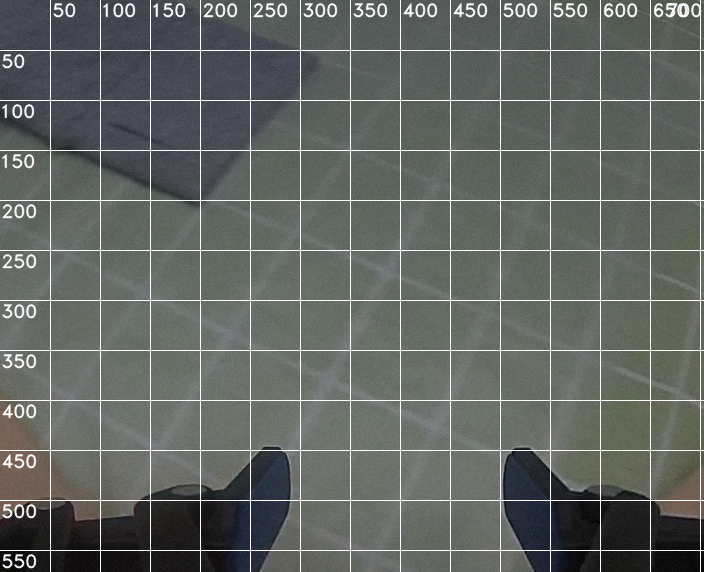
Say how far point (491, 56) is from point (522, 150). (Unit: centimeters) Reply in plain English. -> I'd say 6.3 cm.
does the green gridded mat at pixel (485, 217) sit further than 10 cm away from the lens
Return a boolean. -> True
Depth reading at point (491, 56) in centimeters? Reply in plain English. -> It's roughly 29.8 cm from the lens.
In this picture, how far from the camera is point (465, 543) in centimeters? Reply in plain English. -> Close to 18.5 cm.
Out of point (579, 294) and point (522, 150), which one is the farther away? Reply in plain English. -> point (522, 150)
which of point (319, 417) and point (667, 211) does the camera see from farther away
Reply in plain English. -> The more distant is point (667, 211).
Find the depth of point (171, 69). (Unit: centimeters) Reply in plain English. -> That's 28.0 cm.
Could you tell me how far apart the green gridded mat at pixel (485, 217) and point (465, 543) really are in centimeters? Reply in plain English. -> 12.4 cm or so.
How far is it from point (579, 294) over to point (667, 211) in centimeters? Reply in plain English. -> approx 6.5 cm
